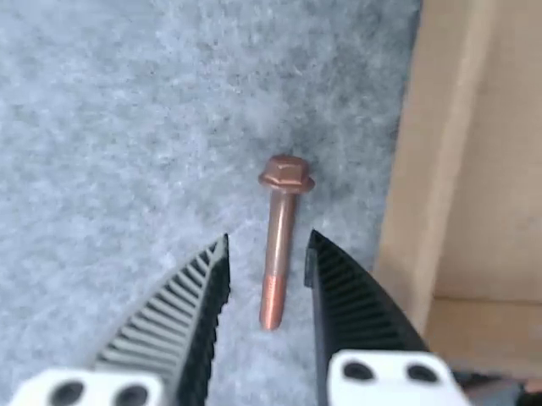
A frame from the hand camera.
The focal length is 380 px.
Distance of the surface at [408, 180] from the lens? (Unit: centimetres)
12.4 centimetres.

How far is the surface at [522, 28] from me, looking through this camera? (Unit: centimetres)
13.0 centimetres.

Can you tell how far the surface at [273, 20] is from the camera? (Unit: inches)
5.1 inches.

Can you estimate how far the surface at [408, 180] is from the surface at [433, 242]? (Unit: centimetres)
2.4 centimetres.

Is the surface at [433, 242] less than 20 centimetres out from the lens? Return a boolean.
True

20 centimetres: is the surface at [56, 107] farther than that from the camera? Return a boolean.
False

